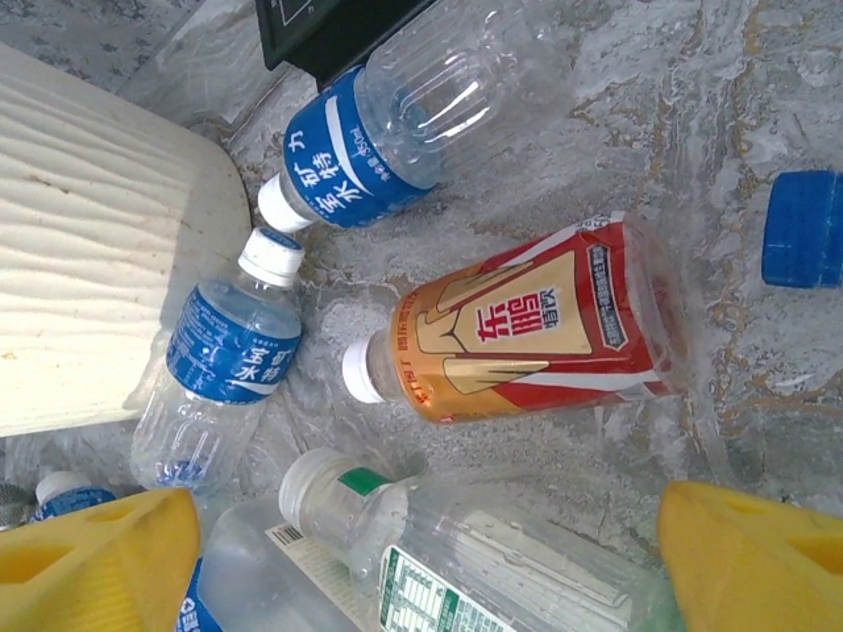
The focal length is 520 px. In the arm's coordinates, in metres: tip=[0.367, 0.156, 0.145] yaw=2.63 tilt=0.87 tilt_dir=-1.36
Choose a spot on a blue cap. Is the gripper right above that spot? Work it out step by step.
Blue cap: at (804, 231)
Spot straight below the gripper: (636, 452)
Offset right in the image ≈ 0.059 m
Offset up in the image ≈ 0.062 m
Image right, in the arm's axes = (cos(yaw), sin(yaw)) = (cos(2.63), sin(2.63)) = (-0.872, 0.490)
Image up, in the arm's axes = (-sin(yaw), cos(yaw)) = (-0.490, -0.872)
Move = offset right × image right + offset up × image up = 0.059 × (-0.872, 0.490) + 0.062 × (-0.490, -0.872) = (-0.082, -0.025) m
Target = tip + move = (0.367, 0.156) + (-0.082, -0.025) = (0.285, 0.131) m
Length of the move = √((-0.082)² + (-0.025)²) = 0.086 m
Lined up (within 0.02 m)? 0.086 ≥ 0.02, so no
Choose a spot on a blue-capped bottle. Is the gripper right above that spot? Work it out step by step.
Blue-capped bottle: at (235, 339)
Spot straight below the gripper: (636, 452)
Offset right in the image ≈ -0.177 m
Offset up in the image ≈ 0.053 m
Image right, in the arm's axes = (cos(yaw), sin(yaw)) = (cos(2.63), sin(2.63)) = (-0.872, 0.490)
Image up, in the arm's axes = (-sin(yaw), cos(yaw)) = (-0.490, -0.872)
Move = offset right × image right + offset up × image up = -0.177 × (-0.872, 0.490) + 0.053 × (-0.490, -0.872) = (0.128, -0.133) m
Target = tip + move = (0.367, 0.156) + (0.128, -0.133) = (0.495, 0.023) m
Length of the move = √(0.128² + (-0.133)²) = 0.185 m
Lined up (within 0.02 m)? 0.185 ≥ 0.02, so no
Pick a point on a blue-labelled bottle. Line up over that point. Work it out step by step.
Blue-labelled bottle: at (472, 75)
Spot straight below the gripper: (636, 452)
Offset right in the image ≈ -0.027 m
Offset up in the image ≈ 0.134 m
Image right, in the arm's axes = (cos(yaw), sin(yaw)) = (cos(2.63), sin(2.63)) = (-0.872, 0.490)
Image up, in the arm's axes = (-sin(yaw), cos(yaw)) = (-0.490, -0.872)
Move = offset right × image right + offset up × image up = -0.027 × (-0.872, 0.490) + 0.134 × (-0.490, -0.872) = (-0.042, -0.130) m
Target = tip + move = (0.367, 0.156) + (-0.042, -0.130) = (0.325, 0.026) m
Length of the move = √((-0.042)² + (-0.130)²) = 0.137 m
Lined up already (within 0.02 m)? 0.137 ≥ 0.02, so no
